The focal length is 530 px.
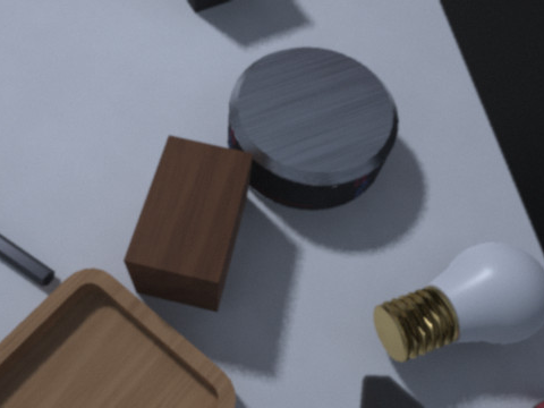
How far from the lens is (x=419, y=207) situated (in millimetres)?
284

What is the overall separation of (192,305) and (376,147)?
0.374ft

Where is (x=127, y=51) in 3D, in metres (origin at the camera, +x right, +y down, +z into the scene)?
(-0.086, -0.091, 0.315)

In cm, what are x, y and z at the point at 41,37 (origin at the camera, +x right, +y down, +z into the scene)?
(-13.8, -10.0, 31.3)

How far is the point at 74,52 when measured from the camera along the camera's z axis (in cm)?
31.0

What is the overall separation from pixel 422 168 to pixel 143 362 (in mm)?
176

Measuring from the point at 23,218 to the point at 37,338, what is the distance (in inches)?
2.50

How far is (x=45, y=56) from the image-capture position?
0.307 metres

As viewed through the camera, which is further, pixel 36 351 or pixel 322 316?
pixel 322 316

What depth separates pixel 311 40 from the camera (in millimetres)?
333

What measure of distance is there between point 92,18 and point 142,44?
0.038m

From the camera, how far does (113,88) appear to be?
0.987 ft

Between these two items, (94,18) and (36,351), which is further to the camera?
(94,18)

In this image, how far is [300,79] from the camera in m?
0.271

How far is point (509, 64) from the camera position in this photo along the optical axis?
84.8 centimetres

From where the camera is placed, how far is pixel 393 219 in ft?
0.916
